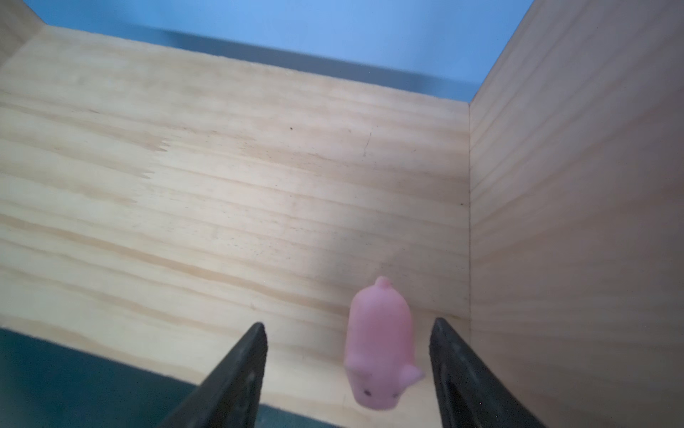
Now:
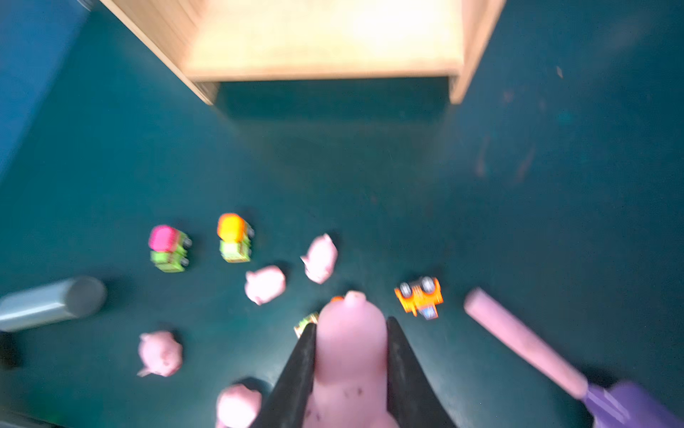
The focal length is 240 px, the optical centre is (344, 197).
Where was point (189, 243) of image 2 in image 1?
out of view
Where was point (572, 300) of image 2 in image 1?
out of view
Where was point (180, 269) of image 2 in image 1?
out of view
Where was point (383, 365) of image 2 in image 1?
moved
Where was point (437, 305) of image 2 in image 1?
out of view
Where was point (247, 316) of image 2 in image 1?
out of view
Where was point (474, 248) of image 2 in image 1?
out of view
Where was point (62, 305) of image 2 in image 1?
out of view
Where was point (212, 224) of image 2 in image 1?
out of view
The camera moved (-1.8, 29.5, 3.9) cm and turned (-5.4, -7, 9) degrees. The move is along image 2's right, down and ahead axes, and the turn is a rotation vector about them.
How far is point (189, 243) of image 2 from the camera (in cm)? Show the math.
Match in image 1: out of view, so can't triangulate
Depth ≈ 32.9 cm
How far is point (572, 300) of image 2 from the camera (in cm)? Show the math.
Match in image 1: out of view, so can't triangulate
Depth ≈ 24.3 cm
